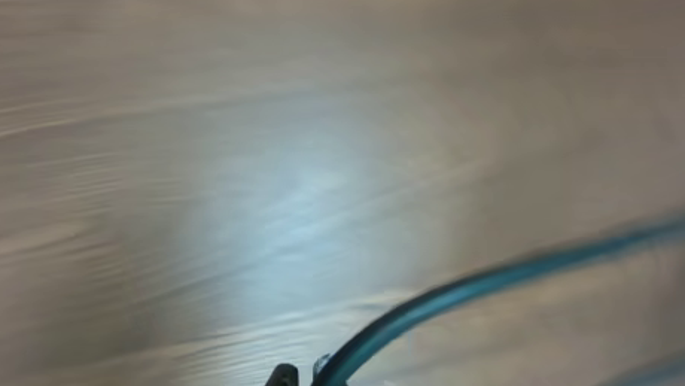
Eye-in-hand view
[request] How far away from the viewer does point 413,130 sit? Report lengths in mm.
[reply] 504 mm
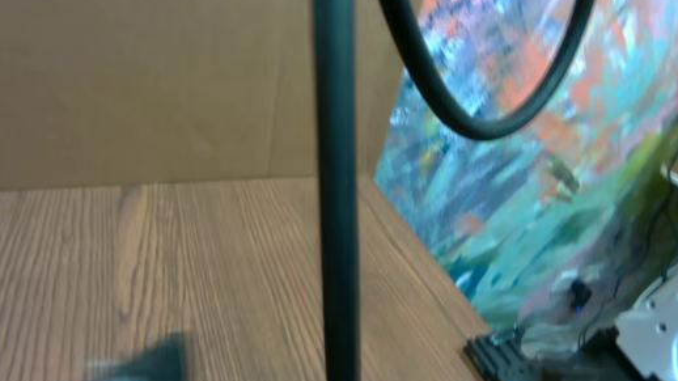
[request] How far away from the viewer does point 499,72 sit? Report lengths in mm.
[reply] 835 mm
